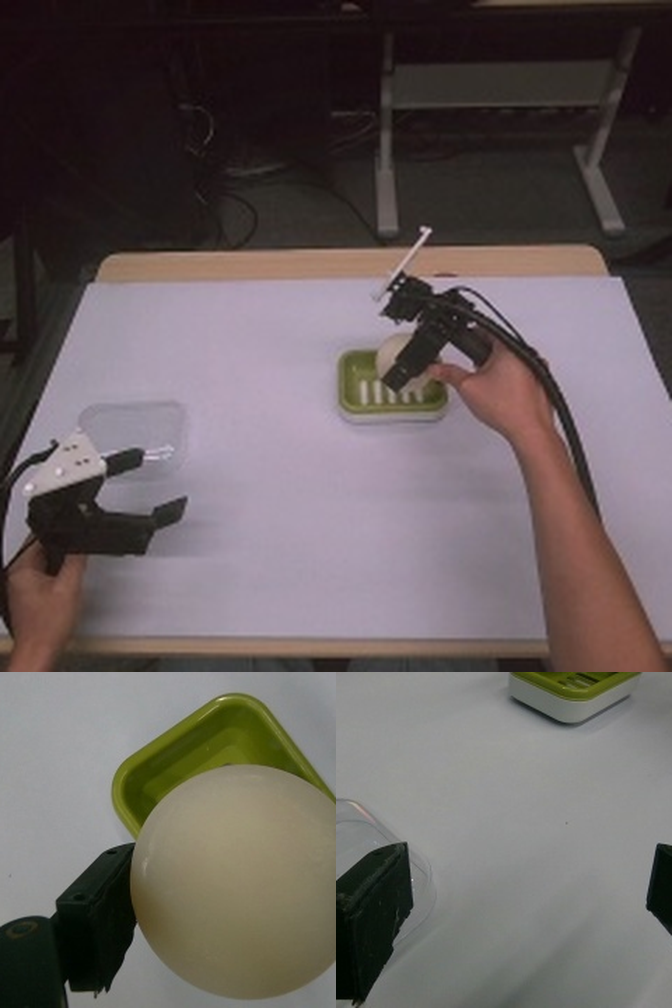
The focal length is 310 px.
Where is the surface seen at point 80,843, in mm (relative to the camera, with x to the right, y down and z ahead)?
(-52, 2, 193)

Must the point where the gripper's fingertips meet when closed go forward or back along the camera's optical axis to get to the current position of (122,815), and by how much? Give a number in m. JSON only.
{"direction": "forward", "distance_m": 0.045}

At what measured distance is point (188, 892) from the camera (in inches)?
3.07

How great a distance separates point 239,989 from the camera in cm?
7.8

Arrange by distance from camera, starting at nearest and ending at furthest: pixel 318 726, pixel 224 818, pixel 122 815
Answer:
1. pixel 224 818
2. pixel 122 815
3. pixel 318 726

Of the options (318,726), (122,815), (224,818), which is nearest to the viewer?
(224,818)

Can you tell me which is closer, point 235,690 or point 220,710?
point 220,710

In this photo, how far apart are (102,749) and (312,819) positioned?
0.499 ft

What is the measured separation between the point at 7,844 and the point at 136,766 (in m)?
0.101

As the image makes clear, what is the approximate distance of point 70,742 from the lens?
0.198 metres

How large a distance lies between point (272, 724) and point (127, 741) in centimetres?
8.8

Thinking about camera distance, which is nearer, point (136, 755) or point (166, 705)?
point (136, 755)

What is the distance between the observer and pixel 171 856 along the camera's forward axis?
3.10 inches

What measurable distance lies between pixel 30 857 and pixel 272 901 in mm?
165

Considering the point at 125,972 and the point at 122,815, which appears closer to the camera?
the point at 122,815

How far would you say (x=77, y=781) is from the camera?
0.196m

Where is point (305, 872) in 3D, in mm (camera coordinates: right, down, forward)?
(34, 8, 72)

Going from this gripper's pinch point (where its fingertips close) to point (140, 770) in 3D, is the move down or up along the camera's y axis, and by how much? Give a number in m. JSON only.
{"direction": "up", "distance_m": 0.042}

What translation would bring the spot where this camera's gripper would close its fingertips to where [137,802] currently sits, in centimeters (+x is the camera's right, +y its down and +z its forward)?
(-4.0, -2.6, 5.6)

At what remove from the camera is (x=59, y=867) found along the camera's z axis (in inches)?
7.65

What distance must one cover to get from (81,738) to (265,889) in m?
0.164

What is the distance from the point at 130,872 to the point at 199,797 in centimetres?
2.9

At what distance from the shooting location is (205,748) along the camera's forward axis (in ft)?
0.561

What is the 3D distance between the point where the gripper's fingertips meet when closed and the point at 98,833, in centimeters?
10.5

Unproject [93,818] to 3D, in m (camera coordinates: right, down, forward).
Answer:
(-0.045, -0.013, 0.193)

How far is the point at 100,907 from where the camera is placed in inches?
2.76

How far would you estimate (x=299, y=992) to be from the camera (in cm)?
16.9
